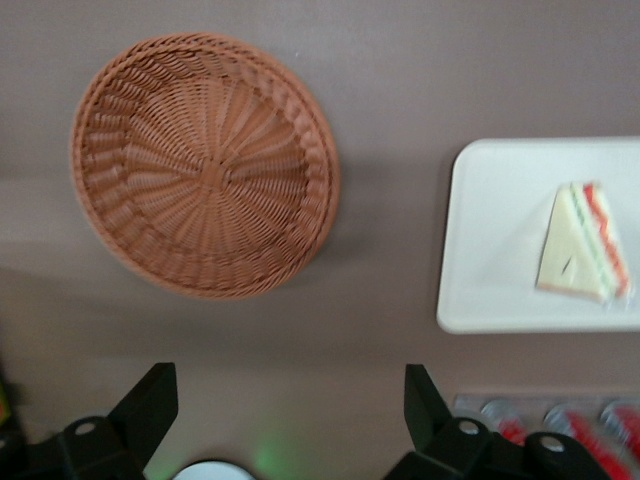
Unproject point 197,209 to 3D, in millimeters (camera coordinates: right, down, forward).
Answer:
(-156, -45, 482)

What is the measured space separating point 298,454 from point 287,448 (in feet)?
0.07

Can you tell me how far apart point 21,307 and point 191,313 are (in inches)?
9.39

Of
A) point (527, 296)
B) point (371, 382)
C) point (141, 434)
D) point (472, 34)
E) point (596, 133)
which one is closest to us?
point (141, 434)

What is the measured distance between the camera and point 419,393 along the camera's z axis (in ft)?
0.40

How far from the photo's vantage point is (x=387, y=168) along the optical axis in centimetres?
47.5

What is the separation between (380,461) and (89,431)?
66.5 centimetres

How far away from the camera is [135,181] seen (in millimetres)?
467

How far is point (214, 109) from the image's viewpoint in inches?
17.20

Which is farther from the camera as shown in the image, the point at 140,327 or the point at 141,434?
the point at 140,327

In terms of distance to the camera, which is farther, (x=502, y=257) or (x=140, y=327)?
(x=140, y=327)

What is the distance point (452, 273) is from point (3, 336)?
0.65 meters

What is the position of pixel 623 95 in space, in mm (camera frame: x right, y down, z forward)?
(348, -173, 447)

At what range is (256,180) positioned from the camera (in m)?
0.47

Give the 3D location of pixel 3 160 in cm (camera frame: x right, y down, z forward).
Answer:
(-38.6, -10.3, 46.7)

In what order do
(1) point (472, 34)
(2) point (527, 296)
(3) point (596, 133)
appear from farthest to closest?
(2) point (527, 296) → (3) point (596, 133) → (1) point (472, 34)

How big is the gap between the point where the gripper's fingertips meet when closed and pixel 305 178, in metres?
0.33

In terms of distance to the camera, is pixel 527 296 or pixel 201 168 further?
pixel 527 296

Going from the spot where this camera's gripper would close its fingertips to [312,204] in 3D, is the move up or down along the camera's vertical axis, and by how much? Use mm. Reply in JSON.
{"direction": "up", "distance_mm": 100}

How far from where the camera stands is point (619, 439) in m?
0.60

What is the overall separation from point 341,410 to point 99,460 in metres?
0.58

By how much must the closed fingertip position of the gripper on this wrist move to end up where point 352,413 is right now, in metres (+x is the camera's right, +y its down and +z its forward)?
(0.060, 0.218, 0.457)

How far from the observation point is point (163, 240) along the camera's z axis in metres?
0.49

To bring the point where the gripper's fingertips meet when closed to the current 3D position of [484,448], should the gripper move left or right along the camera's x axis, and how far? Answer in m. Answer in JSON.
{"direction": "right", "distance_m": 0.052}

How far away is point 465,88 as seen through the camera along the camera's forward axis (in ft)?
1.45

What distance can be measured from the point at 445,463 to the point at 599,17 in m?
0.52

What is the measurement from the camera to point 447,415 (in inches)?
4.54
